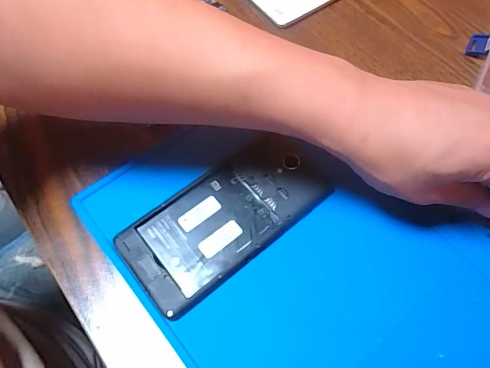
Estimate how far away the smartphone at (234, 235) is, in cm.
29.2
